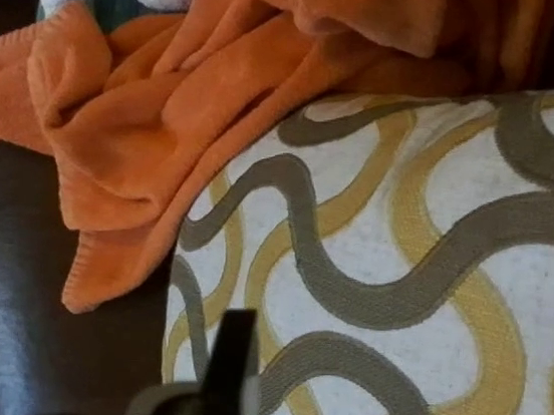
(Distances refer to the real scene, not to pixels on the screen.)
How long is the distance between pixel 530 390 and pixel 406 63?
26.3 centimetres

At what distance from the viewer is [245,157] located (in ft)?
1.60

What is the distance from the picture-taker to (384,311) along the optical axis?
339 mm

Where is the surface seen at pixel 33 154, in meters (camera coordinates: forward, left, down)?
(0.657, 0.211, -0.045)

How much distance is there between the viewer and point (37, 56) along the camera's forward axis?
56.4cm

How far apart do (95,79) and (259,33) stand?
0.13 metres

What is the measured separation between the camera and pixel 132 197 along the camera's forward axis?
562mm

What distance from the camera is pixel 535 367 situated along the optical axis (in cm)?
28.9

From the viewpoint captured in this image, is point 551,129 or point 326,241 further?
point 326,241

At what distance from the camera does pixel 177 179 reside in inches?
20.77

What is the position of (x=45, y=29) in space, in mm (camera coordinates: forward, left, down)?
(574, 173, -133)

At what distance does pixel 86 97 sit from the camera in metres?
0.55

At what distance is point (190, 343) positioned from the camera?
1.594 feet

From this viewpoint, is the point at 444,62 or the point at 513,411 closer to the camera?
the point at 513,411

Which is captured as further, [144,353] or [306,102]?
[144,353]

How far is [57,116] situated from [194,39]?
4.41 inches

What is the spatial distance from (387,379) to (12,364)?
0.44 metres

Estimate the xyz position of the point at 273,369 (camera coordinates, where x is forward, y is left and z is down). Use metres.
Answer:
(0.399, 0.002, 0.089)

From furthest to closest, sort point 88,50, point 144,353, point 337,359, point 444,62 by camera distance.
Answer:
point 144,353, point 88,50, point 444,62, point 337,359

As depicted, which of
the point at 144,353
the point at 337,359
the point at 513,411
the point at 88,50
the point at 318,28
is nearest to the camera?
the point at 513,411

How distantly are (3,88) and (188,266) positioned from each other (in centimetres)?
21.7

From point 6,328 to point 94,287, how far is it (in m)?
0.12

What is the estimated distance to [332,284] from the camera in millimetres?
368
